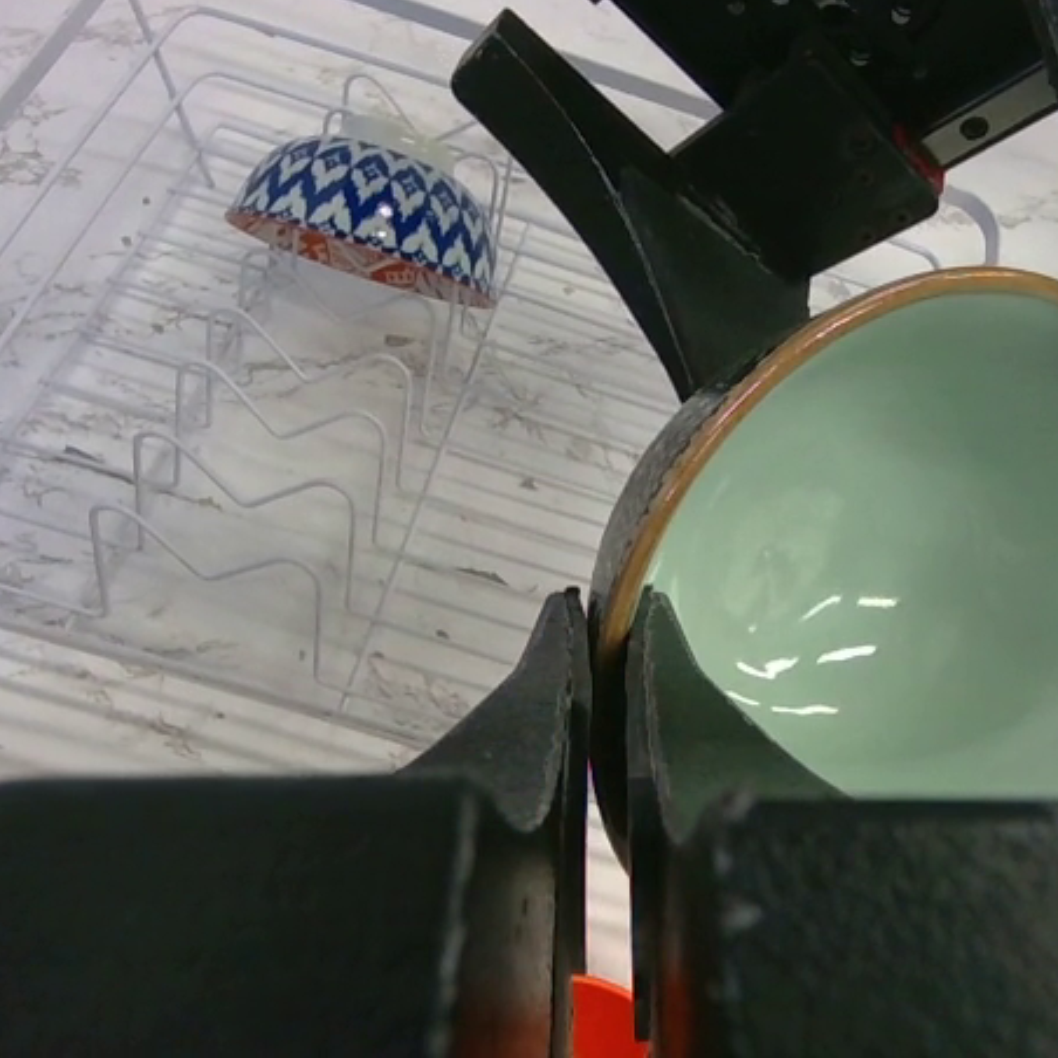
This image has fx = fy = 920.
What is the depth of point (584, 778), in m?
0.077
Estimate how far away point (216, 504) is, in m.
0.407
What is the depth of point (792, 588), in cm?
17.8
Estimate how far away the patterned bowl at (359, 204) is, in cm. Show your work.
Physical size ~ 9.5 cm
Edge pixels: (257, 166), (493, 241)
Size in the image = sqrt((493 - 257)**2 + (241 - 166)**2) = 248 px
Depth = focal length * physical size / size in the image = 920 * 9.5 / 248 = 35.2 cm
